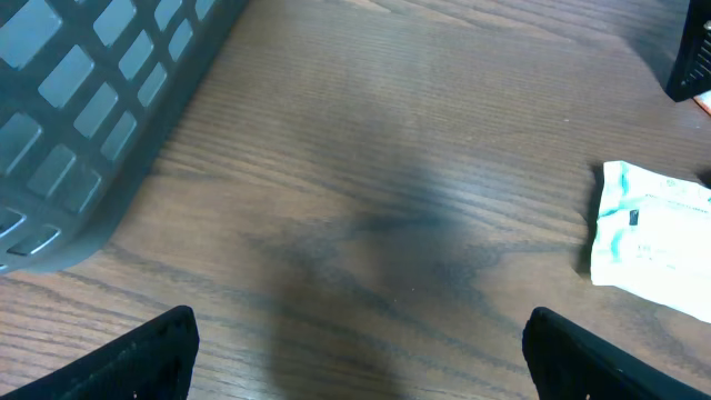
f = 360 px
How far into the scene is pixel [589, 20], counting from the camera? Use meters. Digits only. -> 0.313
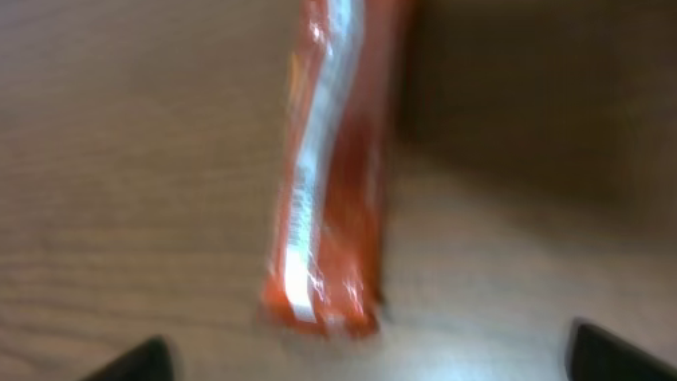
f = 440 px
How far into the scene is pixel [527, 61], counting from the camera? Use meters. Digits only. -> 0.152
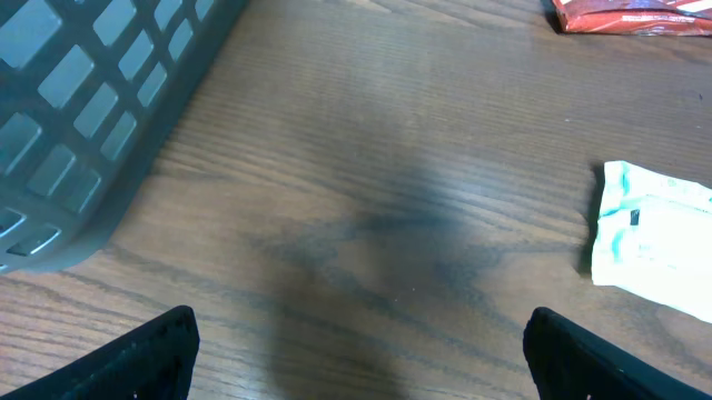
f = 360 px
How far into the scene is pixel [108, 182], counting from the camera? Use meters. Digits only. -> 0.198
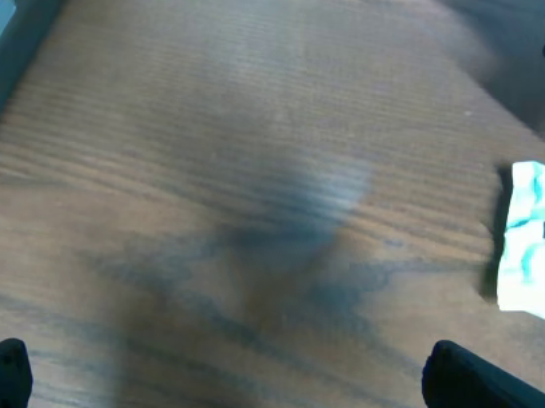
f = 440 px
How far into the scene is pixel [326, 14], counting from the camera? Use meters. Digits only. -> 0.307
